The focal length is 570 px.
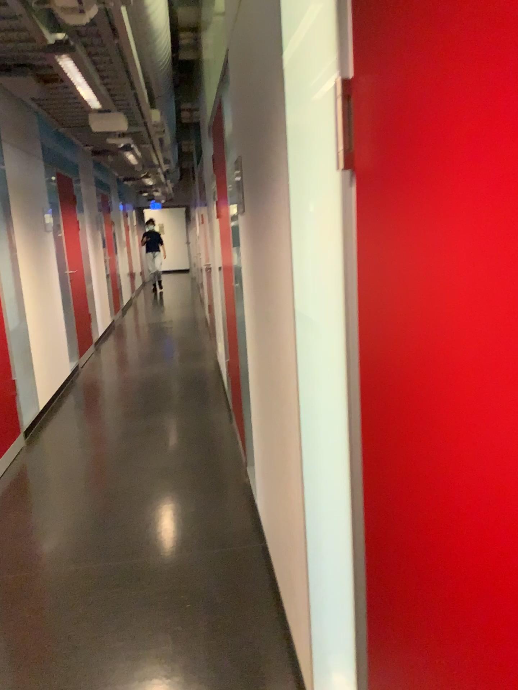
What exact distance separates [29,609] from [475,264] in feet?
7.71

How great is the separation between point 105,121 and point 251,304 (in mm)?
2857

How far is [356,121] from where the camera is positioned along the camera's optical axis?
78 centimetres

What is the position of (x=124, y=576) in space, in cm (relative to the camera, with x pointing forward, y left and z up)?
(243, 57, -102)

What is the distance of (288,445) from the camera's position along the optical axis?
5.82ft

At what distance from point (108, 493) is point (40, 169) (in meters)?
2.96

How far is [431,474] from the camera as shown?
625 mm

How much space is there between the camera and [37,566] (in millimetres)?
2531

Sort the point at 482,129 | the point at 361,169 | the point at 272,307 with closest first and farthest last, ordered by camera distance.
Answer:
the point at 482,129, the point at 361,169, the point at 272,307

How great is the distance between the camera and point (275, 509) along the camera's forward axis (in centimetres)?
215

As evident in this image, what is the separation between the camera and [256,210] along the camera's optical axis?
174cm

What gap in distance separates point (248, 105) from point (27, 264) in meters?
2.92

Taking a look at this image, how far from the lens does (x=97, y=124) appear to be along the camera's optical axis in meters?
4.26

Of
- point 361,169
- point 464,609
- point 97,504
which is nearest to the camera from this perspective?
point 464,609

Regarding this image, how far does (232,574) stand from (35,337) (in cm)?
290

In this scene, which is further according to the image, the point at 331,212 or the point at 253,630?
the point at 253,630

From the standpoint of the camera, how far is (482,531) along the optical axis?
1.70ft

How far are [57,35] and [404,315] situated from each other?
2.58 meters

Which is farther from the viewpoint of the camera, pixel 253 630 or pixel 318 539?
pixel 253 630

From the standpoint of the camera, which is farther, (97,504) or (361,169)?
(97,504)

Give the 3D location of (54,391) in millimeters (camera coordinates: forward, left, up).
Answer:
(4996, 1779, -466)

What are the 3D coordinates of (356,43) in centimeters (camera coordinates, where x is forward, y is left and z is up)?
(74, -13, 38)

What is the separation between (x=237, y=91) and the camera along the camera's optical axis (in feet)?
8.02
